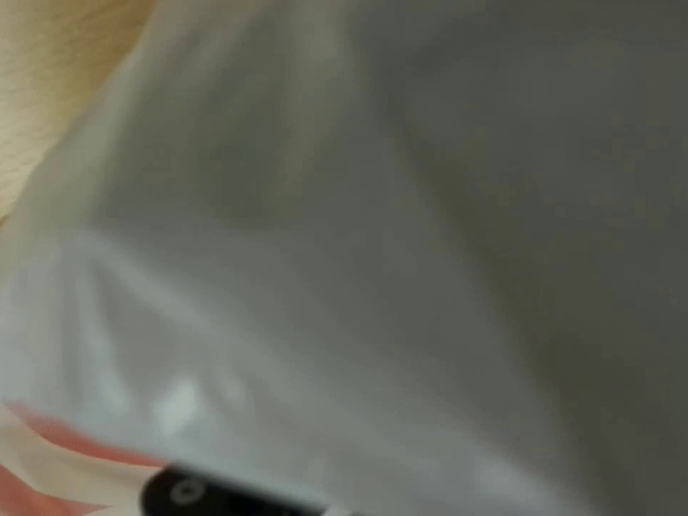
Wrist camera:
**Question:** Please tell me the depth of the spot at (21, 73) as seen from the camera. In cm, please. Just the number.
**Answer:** 21.0

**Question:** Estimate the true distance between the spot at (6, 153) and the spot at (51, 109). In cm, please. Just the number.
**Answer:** 3.2

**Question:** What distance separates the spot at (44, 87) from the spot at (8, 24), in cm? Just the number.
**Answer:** 2.4

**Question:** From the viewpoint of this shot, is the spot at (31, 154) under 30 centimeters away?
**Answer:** Yes.

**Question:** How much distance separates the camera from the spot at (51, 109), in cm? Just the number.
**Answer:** 21.8

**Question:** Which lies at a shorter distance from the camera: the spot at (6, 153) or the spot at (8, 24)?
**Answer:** spot at (8, 24)

